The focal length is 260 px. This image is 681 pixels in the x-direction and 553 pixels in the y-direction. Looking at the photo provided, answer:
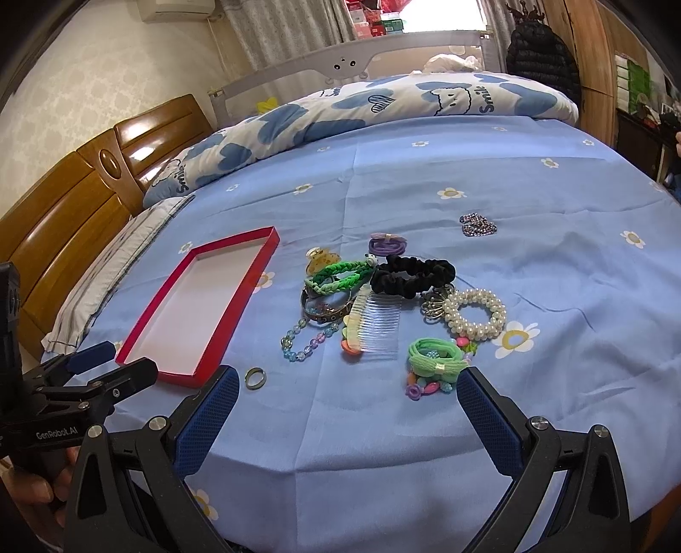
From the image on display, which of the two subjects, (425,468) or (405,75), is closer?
(425,468)

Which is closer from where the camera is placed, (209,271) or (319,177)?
(209,271)

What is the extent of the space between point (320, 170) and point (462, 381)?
2.099 feet

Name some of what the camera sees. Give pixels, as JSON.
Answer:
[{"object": "clear comb", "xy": [377, 326]}, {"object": "pearl bracelet", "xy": [477, 319]}, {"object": "black scrunchie", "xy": [413, 275]}, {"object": "green braided band", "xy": [341, 275]}, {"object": "light green hair tie", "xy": [434, 360]}, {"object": "small chain", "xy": [479, 226]}]

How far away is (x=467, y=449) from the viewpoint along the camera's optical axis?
144 mm

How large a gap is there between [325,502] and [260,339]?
0.187m

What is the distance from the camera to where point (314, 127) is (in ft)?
2.681

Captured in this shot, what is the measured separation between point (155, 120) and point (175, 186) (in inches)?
27.46

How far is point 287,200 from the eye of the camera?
544mm

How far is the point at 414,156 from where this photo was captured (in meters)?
0.546

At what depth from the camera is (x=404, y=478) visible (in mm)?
143

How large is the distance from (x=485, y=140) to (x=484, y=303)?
59.9cm

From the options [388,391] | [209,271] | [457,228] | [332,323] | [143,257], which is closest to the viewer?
[388,391]

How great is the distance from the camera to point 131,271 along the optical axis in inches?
23.16

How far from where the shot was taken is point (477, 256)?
283 mm

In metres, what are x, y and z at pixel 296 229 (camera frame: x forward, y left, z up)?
(0.443, 0.085, 0.110)

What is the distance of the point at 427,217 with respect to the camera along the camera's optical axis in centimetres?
36.5

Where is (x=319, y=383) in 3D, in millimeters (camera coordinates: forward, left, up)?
(222, 24, -81)
